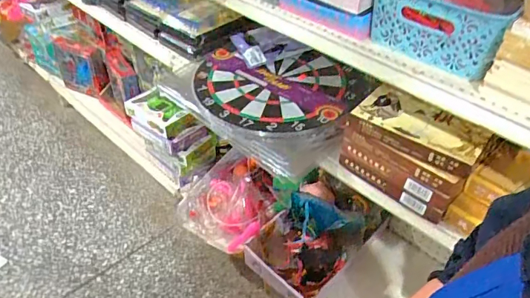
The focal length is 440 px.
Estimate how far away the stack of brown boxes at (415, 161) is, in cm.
73.7
